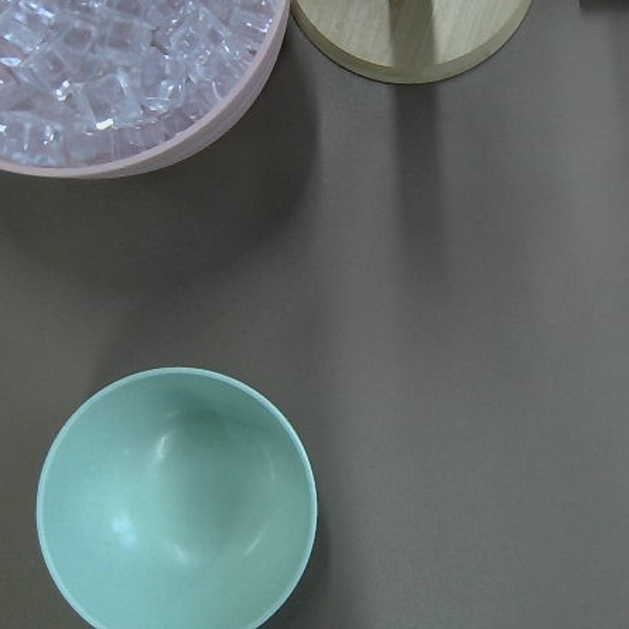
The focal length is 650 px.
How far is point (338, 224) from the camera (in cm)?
37.2
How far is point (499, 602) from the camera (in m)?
0.358
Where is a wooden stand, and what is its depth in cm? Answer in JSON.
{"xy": [395, 14], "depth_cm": 37.0}
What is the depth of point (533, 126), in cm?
37.3
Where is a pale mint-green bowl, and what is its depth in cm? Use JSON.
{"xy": [178, 505], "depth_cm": 36.5}
